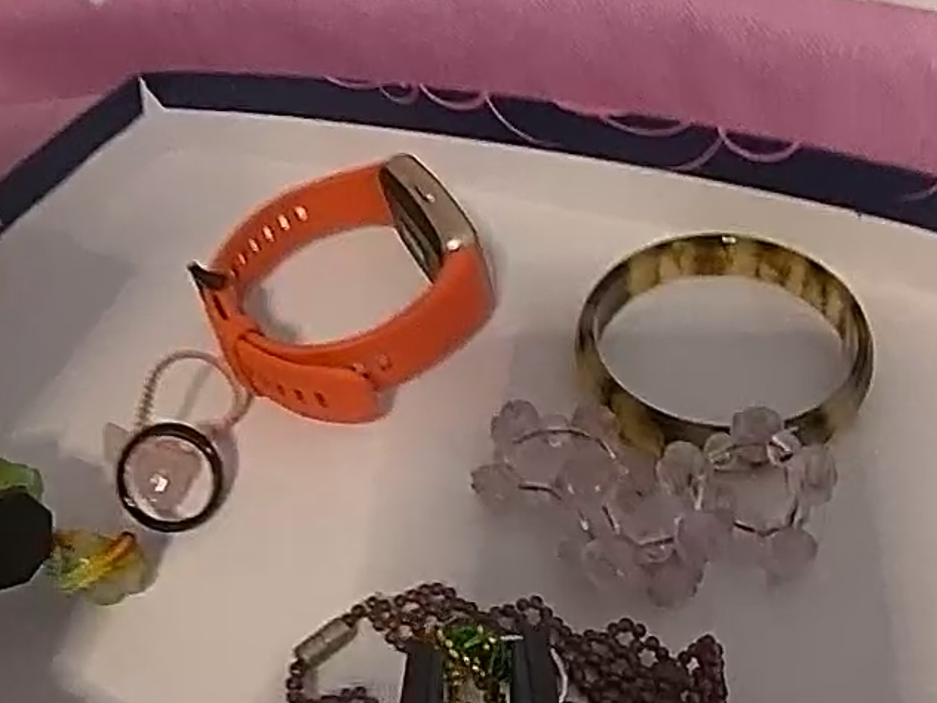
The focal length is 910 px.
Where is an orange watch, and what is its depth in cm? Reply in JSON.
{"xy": [319, 377], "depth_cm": 17.4}
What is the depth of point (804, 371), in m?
0.177
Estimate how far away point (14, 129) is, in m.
0.312
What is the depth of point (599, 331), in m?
0.187
